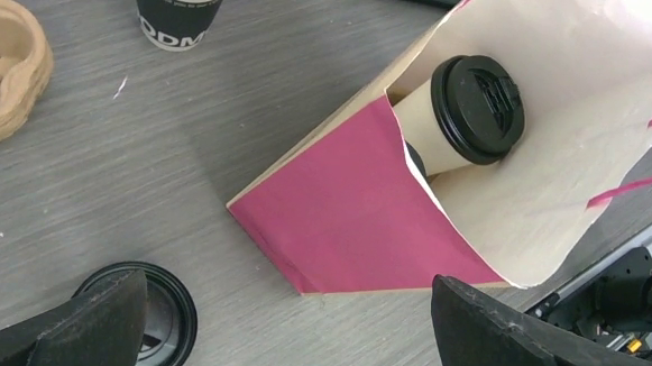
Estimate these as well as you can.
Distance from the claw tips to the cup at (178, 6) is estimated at 30.5 centimeters.
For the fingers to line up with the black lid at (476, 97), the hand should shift 14.0 centimeters to the right.
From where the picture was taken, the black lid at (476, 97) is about 36.8 centimeters away.
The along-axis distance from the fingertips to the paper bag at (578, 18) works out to 22.8 centimeters.
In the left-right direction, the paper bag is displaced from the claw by 19.1 centimeters to the right.
